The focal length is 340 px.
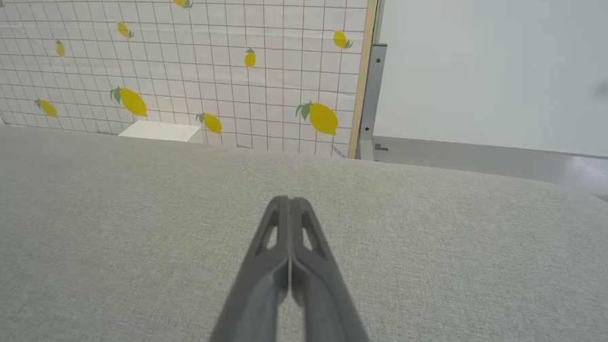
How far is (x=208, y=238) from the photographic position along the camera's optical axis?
307 mm

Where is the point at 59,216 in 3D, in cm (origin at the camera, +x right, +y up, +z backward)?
(-24.7, -4.6, -31.8)

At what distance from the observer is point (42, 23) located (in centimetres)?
90.1

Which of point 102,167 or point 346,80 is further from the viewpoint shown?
point 346,80

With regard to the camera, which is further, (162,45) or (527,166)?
(527,166)

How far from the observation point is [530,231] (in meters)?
0.347

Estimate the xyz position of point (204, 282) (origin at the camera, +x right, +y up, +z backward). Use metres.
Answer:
(-0.081, -0.090, -0.266)

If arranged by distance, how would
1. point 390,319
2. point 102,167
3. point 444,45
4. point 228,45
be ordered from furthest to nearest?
point 444,45, point 228,45, point 102,167, point 390,319

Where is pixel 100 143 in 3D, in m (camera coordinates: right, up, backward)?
(-0.295, 0.040, -0.464)

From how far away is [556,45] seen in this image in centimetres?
91.2

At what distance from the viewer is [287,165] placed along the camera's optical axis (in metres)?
0.434

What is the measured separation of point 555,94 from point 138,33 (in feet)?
3.819

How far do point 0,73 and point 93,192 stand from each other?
1068 millimetres

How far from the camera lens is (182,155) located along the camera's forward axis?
441mm

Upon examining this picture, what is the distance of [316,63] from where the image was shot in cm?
86.7

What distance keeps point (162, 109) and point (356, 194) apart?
81.7 centimetres

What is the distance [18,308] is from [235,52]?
76.9 cm

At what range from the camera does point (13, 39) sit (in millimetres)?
940

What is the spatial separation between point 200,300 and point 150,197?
0.151 meters

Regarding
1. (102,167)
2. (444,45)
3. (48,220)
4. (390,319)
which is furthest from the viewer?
(444,45)

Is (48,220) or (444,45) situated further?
(444,45)

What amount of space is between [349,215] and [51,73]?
1.110m

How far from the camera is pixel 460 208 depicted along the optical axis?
0.373 metres
